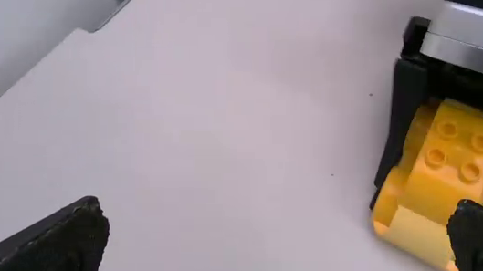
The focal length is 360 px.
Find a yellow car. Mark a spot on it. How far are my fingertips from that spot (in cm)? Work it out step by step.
Where the fingertips would meet: at (276, 218), depth: about 9.5 cm
Yellow car: at (449, 163), depth: about 18.6 cm
Forward = object depth - fingertip depth = 18.6 - 9.5 = 9.1 cm
Right of the fingertips: about 9.2 cm
Down from the fingertips: about 0.5 cm
Distance = sqrt(forward^2 + right^2 + down^2) = sqrt(9.1^2 + 9.2^2 + 0.5^2) = 12.9 cm
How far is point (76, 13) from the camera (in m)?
0.408
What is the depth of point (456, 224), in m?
0.092
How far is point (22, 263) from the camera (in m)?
0.065
